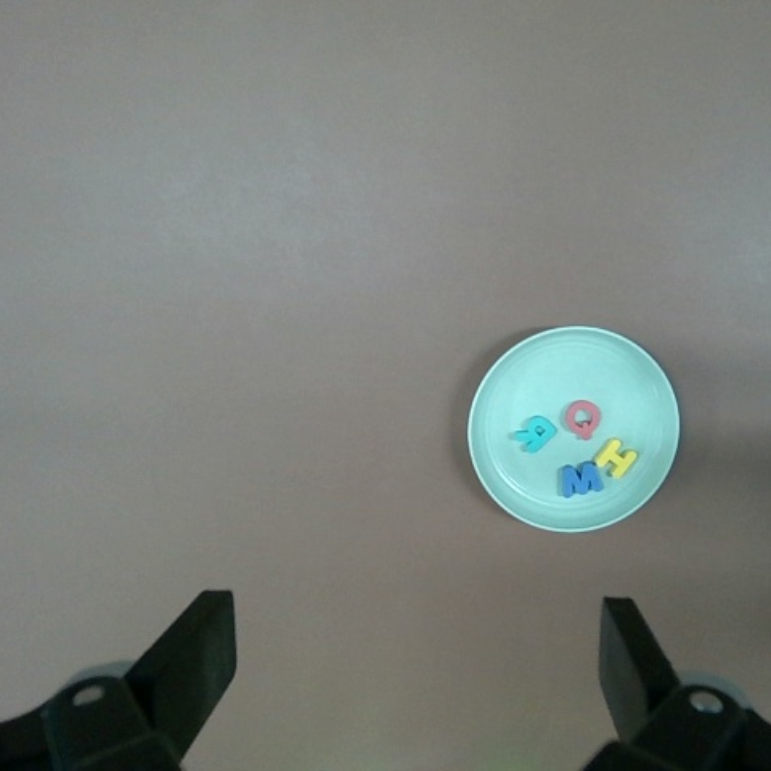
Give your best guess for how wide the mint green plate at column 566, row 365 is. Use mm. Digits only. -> 198
